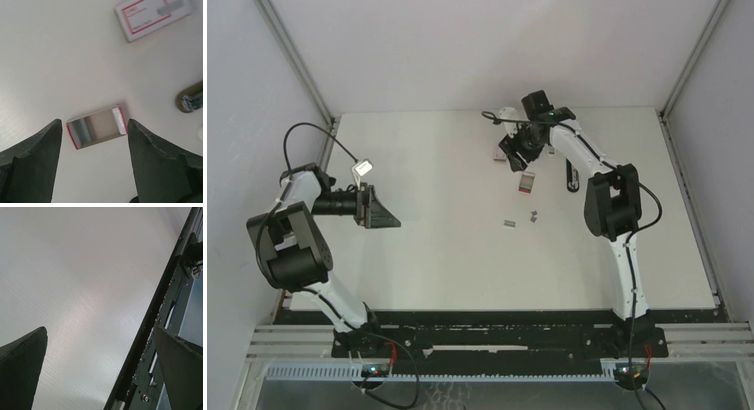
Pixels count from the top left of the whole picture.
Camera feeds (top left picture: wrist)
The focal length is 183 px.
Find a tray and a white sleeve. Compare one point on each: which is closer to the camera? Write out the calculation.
Tray: at (108, 121), depth ≈ 22.7 cm
White sleeve: at (153, 12), depth ≈ 18.1 cm
Comparison: 18.1 < 22.7
Closer: white sleeve
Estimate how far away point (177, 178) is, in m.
0.06
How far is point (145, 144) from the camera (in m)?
0.09
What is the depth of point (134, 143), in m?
0.12
